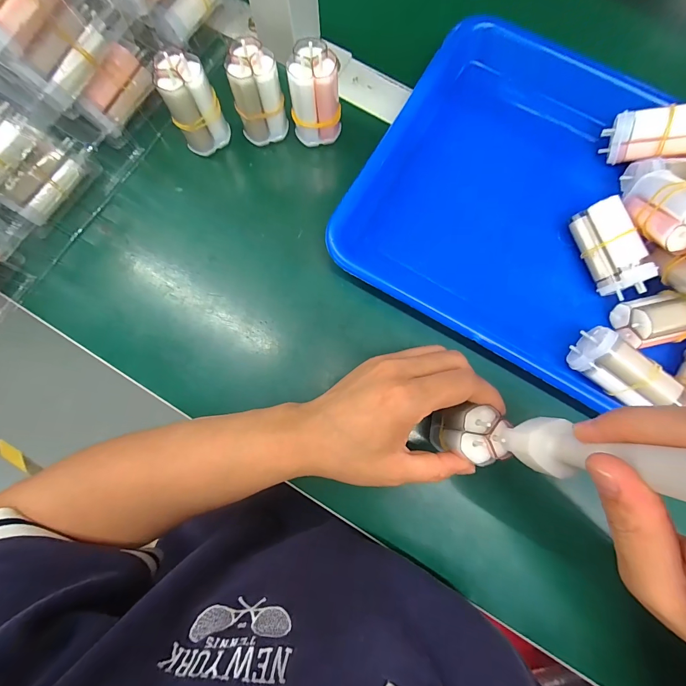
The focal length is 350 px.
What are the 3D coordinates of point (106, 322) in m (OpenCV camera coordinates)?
(-0.191, -0.016, 0.282)

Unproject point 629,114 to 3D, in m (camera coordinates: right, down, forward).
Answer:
(0.214, -0.171, 0.268)

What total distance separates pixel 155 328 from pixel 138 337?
0.014 m

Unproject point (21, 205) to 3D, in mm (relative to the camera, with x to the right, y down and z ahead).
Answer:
(-244, -104, 267)

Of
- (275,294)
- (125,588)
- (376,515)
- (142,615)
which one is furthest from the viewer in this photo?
(275,294)

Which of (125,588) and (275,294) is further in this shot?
(275,294)

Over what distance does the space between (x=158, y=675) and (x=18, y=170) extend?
1.055 ft

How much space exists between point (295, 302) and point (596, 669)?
13.08 inches

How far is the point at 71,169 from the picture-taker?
0.283 metres

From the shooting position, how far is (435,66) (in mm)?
283

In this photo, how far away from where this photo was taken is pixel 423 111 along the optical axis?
282 mm

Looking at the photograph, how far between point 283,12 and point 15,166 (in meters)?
0.223

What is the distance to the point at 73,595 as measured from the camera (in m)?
0.166

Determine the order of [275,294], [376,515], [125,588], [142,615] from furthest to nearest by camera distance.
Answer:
[275,294], [376,515], [125,588], [142,615]

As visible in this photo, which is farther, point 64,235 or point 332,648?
point 64,235

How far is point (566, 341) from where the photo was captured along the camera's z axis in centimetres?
26.8

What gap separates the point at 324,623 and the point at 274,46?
404mm

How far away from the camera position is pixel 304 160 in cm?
30.9

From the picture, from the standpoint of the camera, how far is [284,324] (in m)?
0.283

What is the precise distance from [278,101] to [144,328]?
20.6 centimetres

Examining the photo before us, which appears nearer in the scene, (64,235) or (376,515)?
(376,515)

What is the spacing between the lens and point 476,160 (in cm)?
29.7

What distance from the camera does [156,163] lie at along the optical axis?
1.003 ft
